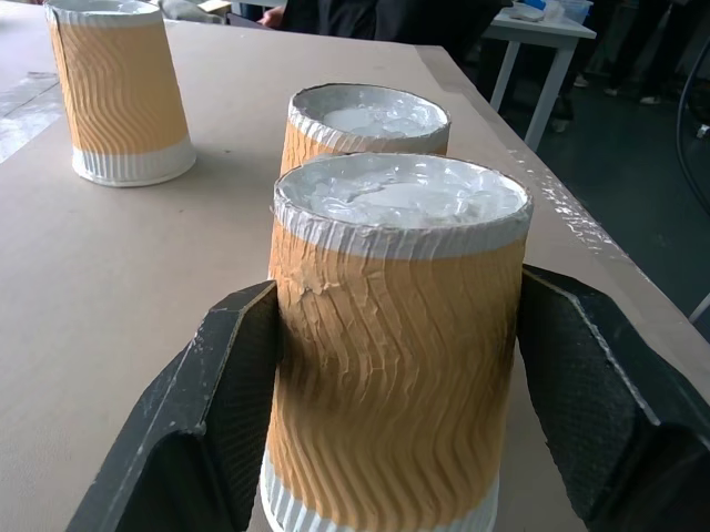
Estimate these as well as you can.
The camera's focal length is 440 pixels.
[request] Let me know whether the point at (478, 105) is farther from the camera than 26 cm.
[reply] Yep
[request] Which lies at a shorter distance from the camera: the point at (196, 248) or the point at (10, 305)?
[reply] The point at (10, 305)
[request] which is deeper the point at (426, 361) or the point at (103, 60)
[reply] The point at (103, 60)
[request] How far does the camera sit from the point at (104, 152), in cm?
[reply] ~23.2 cm
[request] Give me the range from the camera to the point at (26, 364). [cm]
[reply] ~14.8 cm
